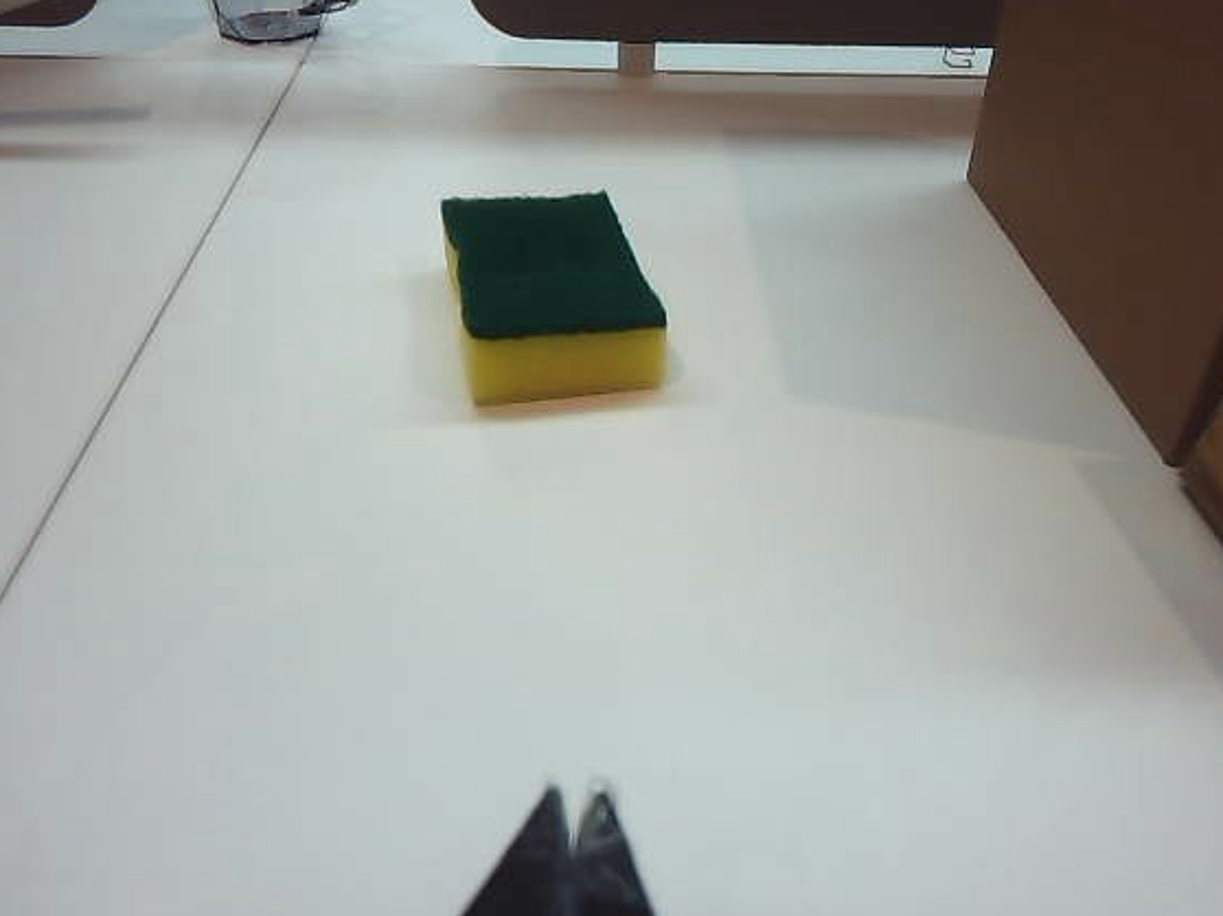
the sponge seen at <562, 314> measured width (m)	0.067
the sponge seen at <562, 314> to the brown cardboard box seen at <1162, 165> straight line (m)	0.209
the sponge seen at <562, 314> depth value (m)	0.344
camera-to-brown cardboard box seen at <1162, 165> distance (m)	0.337
